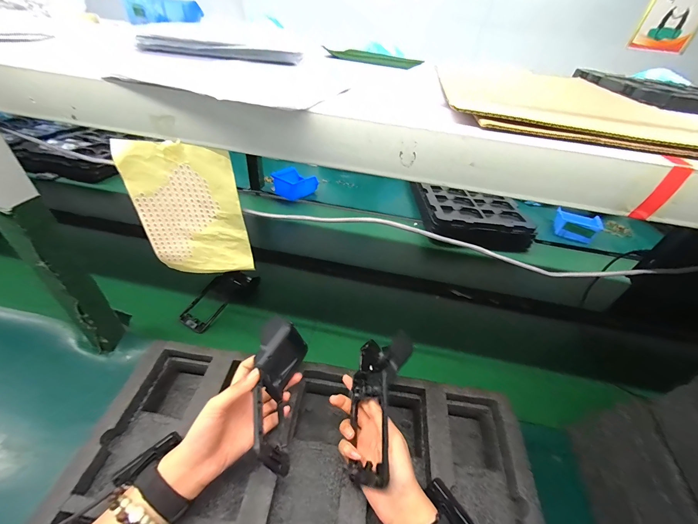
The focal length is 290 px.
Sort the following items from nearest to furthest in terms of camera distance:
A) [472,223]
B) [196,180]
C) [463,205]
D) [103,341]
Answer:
1. [196,180]
2. [103,341]
3. [472,223]
4. [463,205]

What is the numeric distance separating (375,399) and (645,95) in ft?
2.216

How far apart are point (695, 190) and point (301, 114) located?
1.112ft

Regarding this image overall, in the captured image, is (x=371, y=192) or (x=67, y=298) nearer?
(x=67, y=298)

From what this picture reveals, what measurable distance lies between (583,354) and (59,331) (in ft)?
3.634

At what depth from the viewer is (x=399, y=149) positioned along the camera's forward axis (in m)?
0.267

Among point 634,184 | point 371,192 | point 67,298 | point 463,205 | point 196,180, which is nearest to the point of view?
point 634,184

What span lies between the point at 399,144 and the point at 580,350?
2.361 feet

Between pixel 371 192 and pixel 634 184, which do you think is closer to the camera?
pixel 634 184

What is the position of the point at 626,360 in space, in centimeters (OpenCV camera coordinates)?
(59.4, 21.2, 63.0)

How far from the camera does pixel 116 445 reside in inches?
15.84

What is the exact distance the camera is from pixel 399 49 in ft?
4.259

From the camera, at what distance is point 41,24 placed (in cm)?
69.6

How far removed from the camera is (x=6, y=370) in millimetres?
508

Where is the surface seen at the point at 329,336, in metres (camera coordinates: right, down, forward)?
(-0.043, 0.162, 0.644)

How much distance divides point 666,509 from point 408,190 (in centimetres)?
107.5

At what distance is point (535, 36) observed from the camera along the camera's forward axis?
1814 millimetres

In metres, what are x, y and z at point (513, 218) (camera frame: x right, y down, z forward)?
(0.549, -0.145, 0.981)

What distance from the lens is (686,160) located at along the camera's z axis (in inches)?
9.58

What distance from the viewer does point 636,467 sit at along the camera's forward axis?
38.7 cm

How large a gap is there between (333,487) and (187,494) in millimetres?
175

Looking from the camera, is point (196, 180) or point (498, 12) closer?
point (196, 180)

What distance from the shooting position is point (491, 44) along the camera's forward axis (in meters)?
1.844
